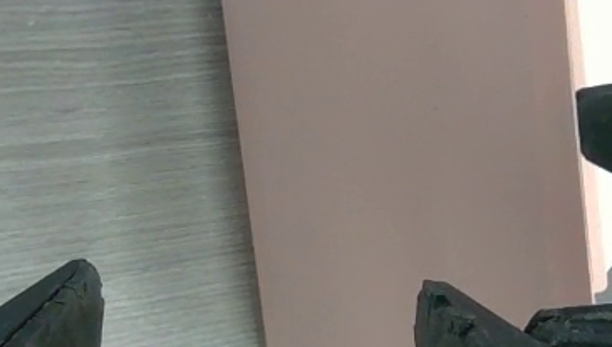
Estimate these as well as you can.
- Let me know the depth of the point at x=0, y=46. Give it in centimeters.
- 34.9 centimeters
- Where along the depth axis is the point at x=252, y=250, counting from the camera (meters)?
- 0.404 meters
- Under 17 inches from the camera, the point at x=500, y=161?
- yes
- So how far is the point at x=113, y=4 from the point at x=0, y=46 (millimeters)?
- 60 millimeters
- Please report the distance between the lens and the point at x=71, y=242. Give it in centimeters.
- 36.2 centimeters
